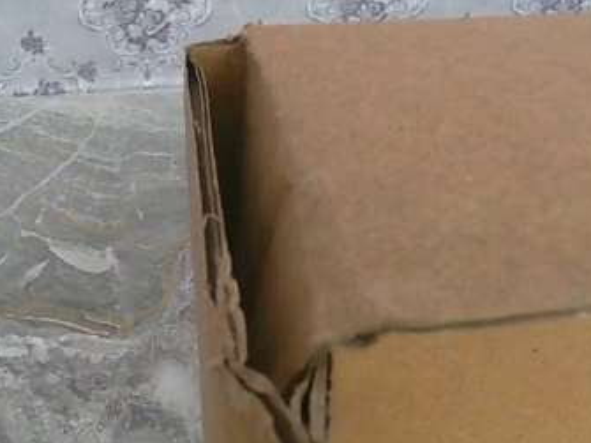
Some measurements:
Please report how much more distance separates the camera from the spot at [224, 6] than from the spot at [184, 311]. 85 millimeters
Which has the lower depth value, the spot at [134, 230] or the spot at [48, 66]? the spot at [134, 230]
Which is further off, the spot at [53, 327] or the spot at [283, 22]? the spot at [283, 22]
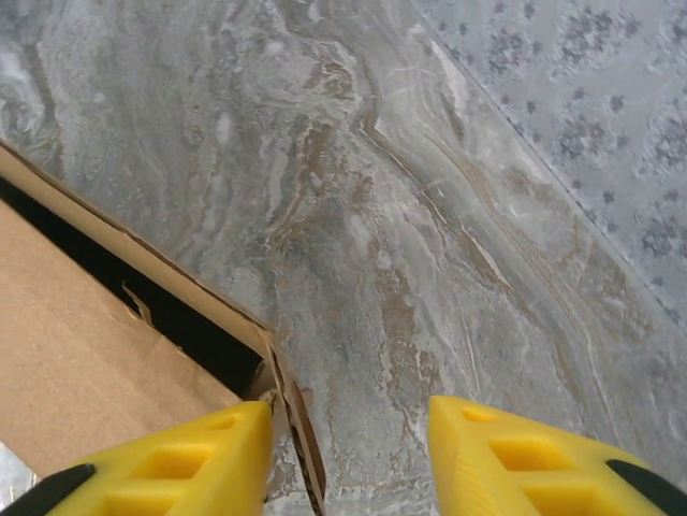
Please report how much more distance separates the camera from the spot at [571, 264] than from the spot at [669, 69]. 72 millimeters
Which is further off, the spot at [140, 186] or the spot at [453, 46]? the spot at [453, 46]
